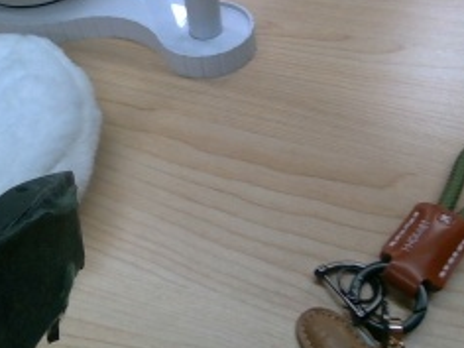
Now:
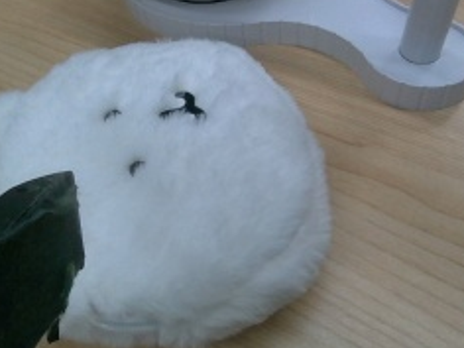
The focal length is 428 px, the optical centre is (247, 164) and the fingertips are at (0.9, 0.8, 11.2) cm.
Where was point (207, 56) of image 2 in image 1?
[6, 43]
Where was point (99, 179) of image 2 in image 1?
out of view
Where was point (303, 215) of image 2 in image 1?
[58, 153]
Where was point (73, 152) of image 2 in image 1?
out of view
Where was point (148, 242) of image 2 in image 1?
out of view
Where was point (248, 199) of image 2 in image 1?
[7, 144]
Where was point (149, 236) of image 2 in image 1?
out of view
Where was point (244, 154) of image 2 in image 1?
[11, 111]
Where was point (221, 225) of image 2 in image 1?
out of view
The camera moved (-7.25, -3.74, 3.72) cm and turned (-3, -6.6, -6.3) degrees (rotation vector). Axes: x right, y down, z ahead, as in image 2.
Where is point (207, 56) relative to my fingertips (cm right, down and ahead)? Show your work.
In image 1: (6, 43)
Lens distortion: small
Without the rotation = (6, 43) rotated by (3, 6.6, 6.3) degrees = (79, 3)
Parallax in x = 79 - 207 = -128 px
Pixels from centre = 79 - 247 = -168 px
Depth = (focal length * move right - pixels from centre * move ahead) / parallax = (428 * (-7.25) - (-168) * 3.72) / (-128) = (-3103 - (-624.96)) / (-128) = -2478.04 / (-128) = 19.4 cm
Right of the camera = (x - centre x) * depth / focal length = (207 - 247) * 19.4 / 428 = -1.8 cm
Down from the camera = (y - centre y) * depth / focal length = (56 - 164) * 19.4 / 428 = -4.9 cm
Offset = (right, down, depth) - fingertips = (-1.8, -4.9, 19.4) - (0.9, 0.8, 11.2) = (-2.7, -5.7, 8.2) cm
Between the fingers? no
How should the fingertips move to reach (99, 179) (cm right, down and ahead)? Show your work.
In image 1: out of view, so can't triangulate
Depth by eye ~ 15.8 cm
Right of the camera = (x - centre x) * depth / focal length = (99 - 247) * 15.8 / 428 = -5.5 cm
Down from the camera = (y - centre y) * depth / focal length = (179 - 164) * 15.8 / 428 = 0.6 cm
Offset = (right, down, depth) - fingertips = (-5.5, 0.6, 15.8) - (0.9, 0.8, 11.2) = (-6.4, -0.2, 4.6) cm
Between the fingers? no
